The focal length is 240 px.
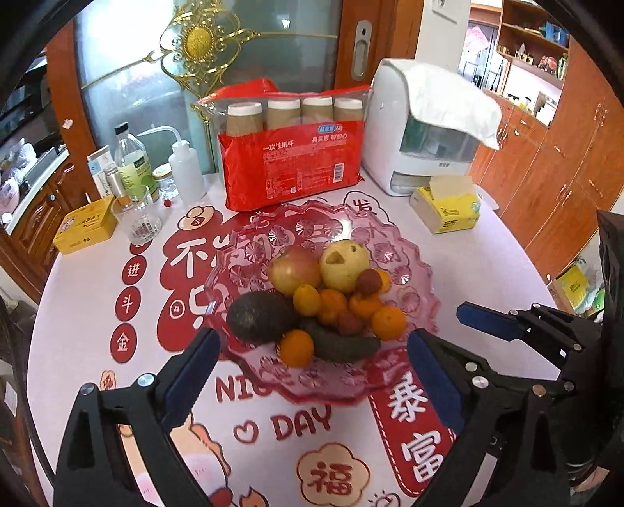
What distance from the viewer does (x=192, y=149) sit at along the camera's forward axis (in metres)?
0.387

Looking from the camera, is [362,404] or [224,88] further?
[224,88]

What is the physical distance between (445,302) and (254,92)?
455 millimetres

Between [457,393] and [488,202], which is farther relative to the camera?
[488,202]

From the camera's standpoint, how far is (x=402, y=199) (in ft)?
1.601

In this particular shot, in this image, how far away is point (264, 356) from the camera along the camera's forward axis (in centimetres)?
22.7

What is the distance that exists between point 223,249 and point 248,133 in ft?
0.614

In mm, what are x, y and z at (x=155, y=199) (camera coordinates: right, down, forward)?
(-344, -143, 436)

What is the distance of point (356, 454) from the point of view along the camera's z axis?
0.205 meters

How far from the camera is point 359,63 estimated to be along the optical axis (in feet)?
1.294

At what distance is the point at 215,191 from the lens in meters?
0.469

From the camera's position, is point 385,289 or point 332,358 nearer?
point 332,358

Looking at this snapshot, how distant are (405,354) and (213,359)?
0.197m

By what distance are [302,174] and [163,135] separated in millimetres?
311

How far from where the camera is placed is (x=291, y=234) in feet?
1.140

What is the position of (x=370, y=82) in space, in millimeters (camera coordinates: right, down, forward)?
(142, -430, 432)

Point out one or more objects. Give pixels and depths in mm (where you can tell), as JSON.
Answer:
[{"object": "yellow tissue box", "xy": [449, 207], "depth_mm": 405}, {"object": "towel", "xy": [448, 97], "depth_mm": 302}, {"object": "yellow tin", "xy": [86, 230]}, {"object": "avocado", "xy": [259, 316], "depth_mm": 219}, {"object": "pink glass plate", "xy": [413, 304]}, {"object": "apple", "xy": [295, 269], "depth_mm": 281}]

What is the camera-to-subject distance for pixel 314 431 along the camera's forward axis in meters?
0.223
